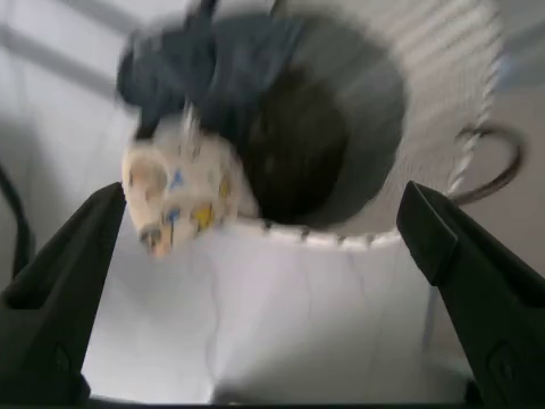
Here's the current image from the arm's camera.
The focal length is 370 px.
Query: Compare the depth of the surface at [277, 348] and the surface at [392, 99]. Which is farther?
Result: the surface at [277, 348]
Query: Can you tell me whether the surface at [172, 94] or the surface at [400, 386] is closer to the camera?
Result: the surface at [172, 94]
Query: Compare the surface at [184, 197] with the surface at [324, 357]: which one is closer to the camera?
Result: the surface at [184, 197]
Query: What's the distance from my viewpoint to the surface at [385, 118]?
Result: 68.7 cm
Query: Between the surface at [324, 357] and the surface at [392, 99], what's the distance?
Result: 61.1 cm
